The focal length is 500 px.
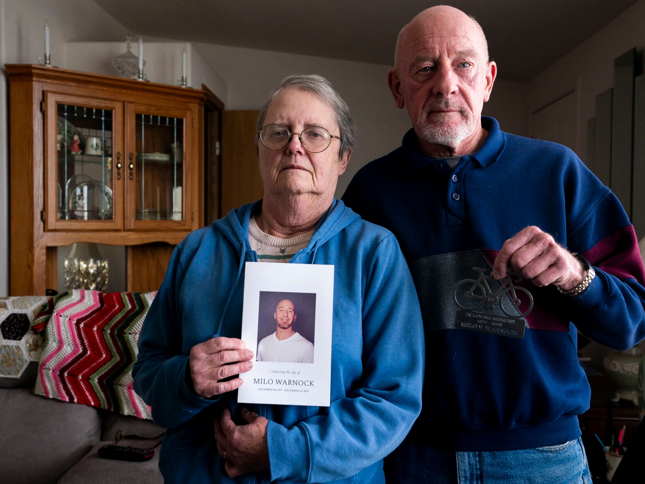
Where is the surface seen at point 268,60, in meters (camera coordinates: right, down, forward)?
(-0.48, -1.64, 4.57)

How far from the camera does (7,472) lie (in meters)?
2.02

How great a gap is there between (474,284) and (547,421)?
12.0 inches

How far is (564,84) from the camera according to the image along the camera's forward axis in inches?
146

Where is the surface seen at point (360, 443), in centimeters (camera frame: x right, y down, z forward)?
(6, 34, 86)

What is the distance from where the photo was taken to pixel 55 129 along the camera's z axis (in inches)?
123

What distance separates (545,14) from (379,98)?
6.09ft

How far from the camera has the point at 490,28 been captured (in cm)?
331

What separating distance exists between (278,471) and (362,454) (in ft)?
0.48

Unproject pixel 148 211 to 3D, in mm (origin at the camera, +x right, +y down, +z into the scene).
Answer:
(-1205, -210, 3504)

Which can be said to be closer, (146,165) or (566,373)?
(566,373)

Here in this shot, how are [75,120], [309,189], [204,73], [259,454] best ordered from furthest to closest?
1. [204,73]
2. [75,120]
3. [309,189]
4. [259,454]

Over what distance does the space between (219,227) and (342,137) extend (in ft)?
1.08

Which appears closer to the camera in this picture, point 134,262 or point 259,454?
point 259,454

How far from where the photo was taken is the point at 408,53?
1.12 meters

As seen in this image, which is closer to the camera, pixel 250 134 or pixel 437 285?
pixel 437 285

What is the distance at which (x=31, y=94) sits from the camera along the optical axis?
3018 mm

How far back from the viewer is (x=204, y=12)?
12.1 ft

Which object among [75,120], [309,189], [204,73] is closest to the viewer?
[309,189]

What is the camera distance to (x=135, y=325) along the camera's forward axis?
2.19 m

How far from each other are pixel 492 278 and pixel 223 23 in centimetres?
358

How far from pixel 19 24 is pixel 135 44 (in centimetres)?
77

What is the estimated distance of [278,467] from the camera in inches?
33.1
